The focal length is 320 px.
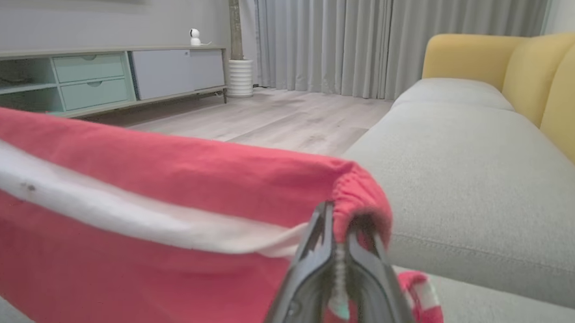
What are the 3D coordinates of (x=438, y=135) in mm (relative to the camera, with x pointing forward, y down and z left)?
(784, -69, -387)

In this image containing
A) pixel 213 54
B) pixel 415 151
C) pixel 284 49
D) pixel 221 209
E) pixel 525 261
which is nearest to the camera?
pixel 221 209

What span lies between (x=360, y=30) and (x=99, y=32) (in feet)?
7.753

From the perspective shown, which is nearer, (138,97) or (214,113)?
(138,97)

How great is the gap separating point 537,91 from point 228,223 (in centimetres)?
160.8

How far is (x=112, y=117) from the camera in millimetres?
2560

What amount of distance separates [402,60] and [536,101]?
2.276 metres

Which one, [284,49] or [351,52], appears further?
[284,49]

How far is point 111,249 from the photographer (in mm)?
156

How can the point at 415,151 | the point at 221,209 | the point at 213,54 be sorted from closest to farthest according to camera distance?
the point at 221,209, the point at 415,151, the point at 213,54

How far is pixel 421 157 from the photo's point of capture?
2.078 ft

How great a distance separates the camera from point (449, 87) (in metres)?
1.782

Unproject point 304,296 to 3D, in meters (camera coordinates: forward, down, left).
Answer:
(0.067, 0.029, -0.004)

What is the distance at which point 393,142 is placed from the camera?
75.0 cm

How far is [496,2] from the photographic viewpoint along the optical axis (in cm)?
282.7

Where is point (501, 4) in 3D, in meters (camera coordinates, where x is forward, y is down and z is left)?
(2.809, -1.496, -2.003)

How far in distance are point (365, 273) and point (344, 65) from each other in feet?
12.578

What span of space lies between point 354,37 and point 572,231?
348.6cm

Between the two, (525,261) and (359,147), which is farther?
(359,147)

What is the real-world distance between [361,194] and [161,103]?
3.230 meters

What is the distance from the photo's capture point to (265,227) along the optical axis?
0.124m

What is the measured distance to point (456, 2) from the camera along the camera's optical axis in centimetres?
297.2

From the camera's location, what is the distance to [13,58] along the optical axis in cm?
176.3
